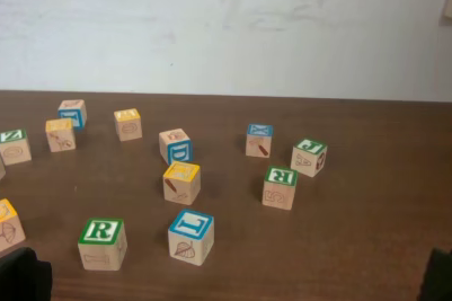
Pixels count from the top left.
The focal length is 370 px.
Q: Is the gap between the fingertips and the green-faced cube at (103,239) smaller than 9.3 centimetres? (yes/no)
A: no
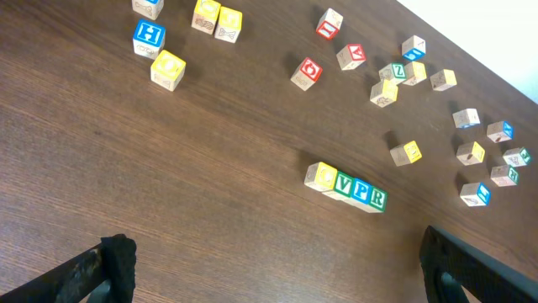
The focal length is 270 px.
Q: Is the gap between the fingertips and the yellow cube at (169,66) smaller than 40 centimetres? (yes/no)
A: yes
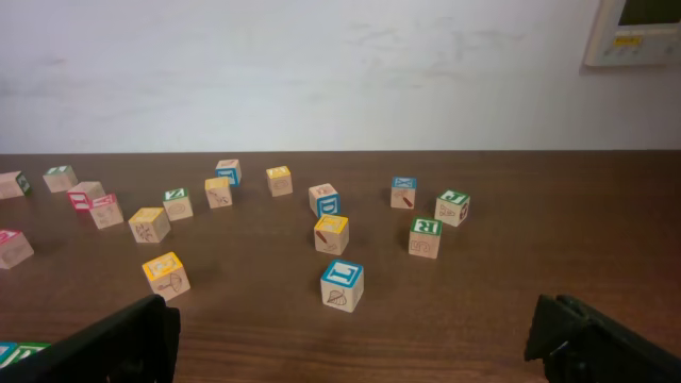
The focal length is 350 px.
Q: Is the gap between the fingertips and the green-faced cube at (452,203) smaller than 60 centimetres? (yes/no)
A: yes
